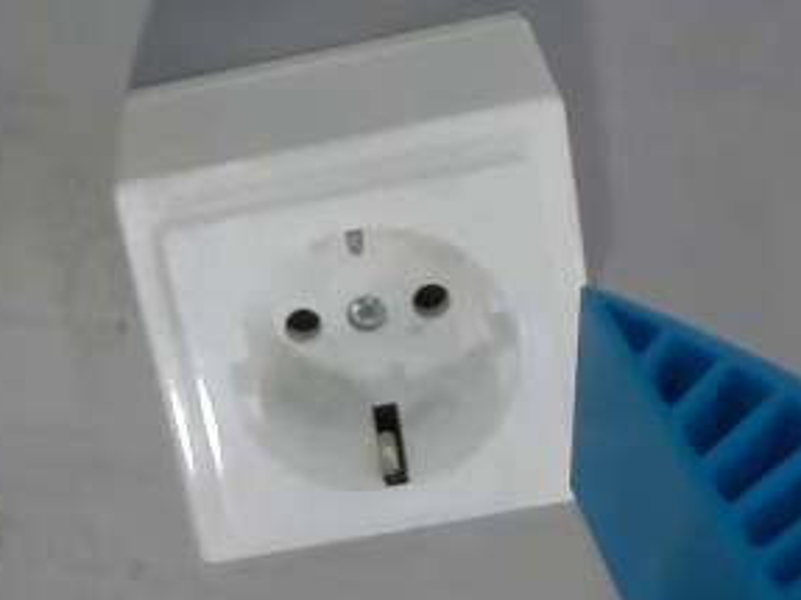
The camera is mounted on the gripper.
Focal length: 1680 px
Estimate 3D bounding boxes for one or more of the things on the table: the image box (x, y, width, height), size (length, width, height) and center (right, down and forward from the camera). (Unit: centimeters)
- white power socket: [117, 17, 466, 544], [6.0, 6.0, 5.2], [-0.6, -0.4, 25.5] cm

